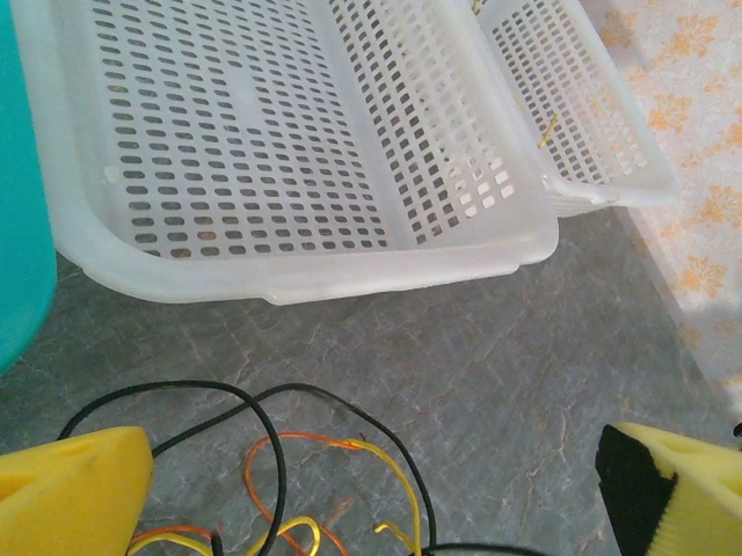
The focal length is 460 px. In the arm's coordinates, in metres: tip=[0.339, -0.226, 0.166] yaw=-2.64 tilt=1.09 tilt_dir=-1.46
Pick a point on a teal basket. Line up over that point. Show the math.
Teal basket: pixel (27, 249)
Spot straight below the gripper: (175, 493)
Offset right in the image ≈ -0.072 m
Offset up in the image ≈ 0.044 m
Image right, in the arm's axes = (cos(yaw), sin(yaw)) = (cos(-2.64), sin(-2.64)) = (-0.877, -0.481)
Image up, in the arm's axes = (-sin(yaw), cos(yaw)) = (0.481, -0.877)
Move = offset right × image right + offset up × image up = -0.072 × (-0.877, -0.481) + 0.044 × (0.481, -0.877) = (0.084, -0.004) m
Goal = tip + move = (0.339, -0.226) + (0.084, -0.004) = (0.423, -0.230) m
Length of the move = √(0.084² + (-0.004)²) = 0.084 m
Already lined up (within 0.02 m)? 0.084 ≥ 0.02, so no
